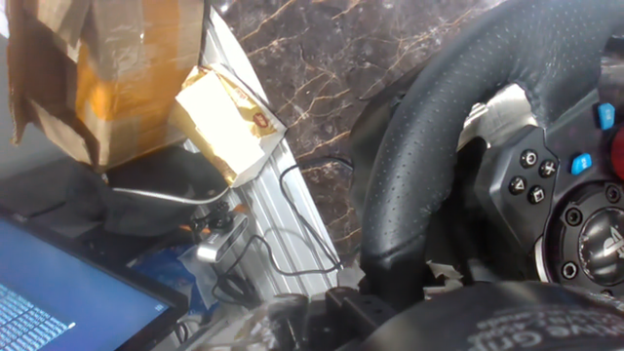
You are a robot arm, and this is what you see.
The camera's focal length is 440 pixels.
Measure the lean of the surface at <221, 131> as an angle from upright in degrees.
65
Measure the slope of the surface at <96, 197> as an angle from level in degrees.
9
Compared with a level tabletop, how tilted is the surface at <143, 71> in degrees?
89
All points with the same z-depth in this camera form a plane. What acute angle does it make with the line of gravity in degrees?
53
